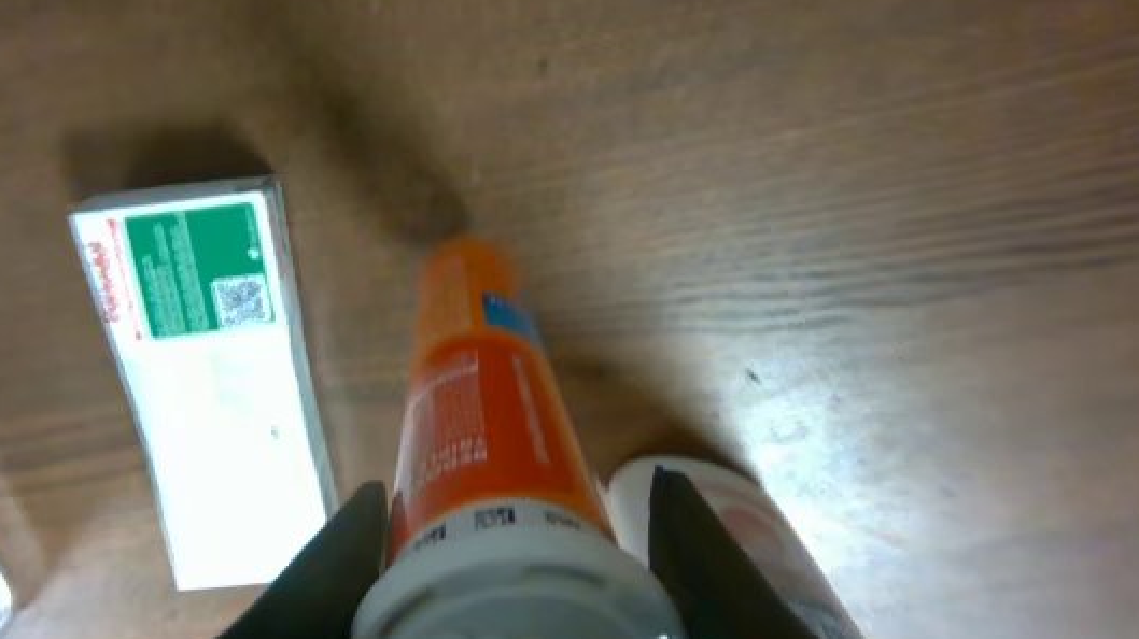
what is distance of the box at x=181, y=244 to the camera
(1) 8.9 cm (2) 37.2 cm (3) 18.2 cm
(3) 18.2 cm

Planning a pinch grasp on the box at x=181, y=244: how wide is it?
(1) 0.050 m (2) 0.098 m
(1) 0.050 m

